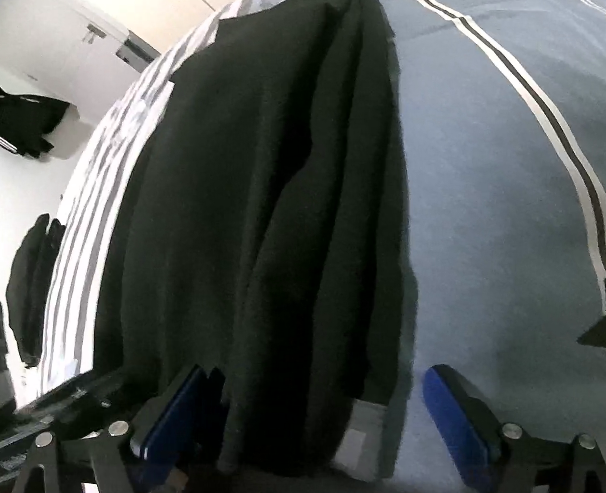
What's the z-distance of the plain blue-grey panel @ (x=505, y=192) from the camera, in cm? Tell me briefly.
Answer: About 9.7 centimeters.
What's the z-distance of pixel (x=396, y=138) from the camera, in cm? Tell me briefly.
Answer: About 13.4 centimeters.
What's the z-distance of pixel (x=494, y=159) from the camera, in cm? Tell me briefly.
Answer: About 10.4 centimeters.
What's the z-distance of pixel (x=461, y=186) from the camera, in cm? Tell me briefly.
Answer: About 11.0 centimeters.
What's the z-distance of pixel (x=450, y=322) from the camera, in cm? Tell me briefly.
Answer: About 9.6 centimeters.
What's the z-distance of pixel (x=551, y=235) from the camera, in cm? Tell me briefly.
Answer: About 8.1 centimeters.
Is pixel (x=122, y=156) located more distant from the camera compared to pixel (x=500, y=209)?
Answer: yes
